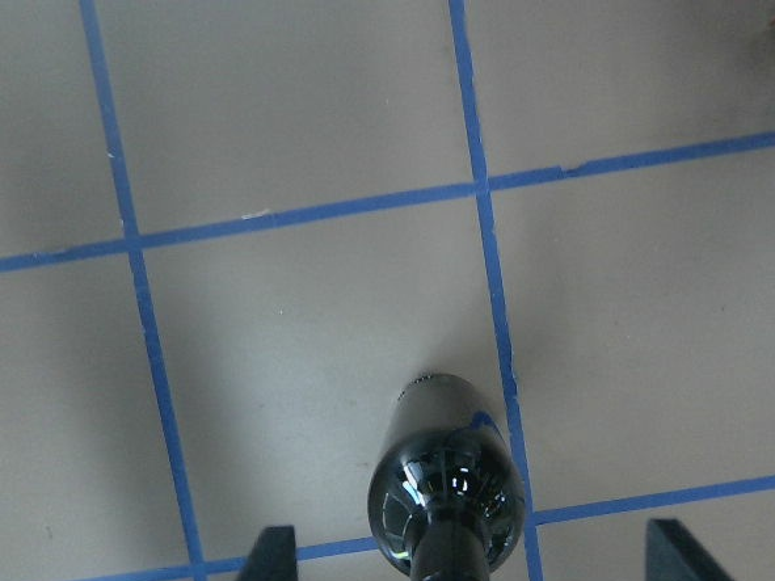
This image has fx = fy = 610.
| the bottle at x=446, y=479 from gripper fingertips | 9 cm |
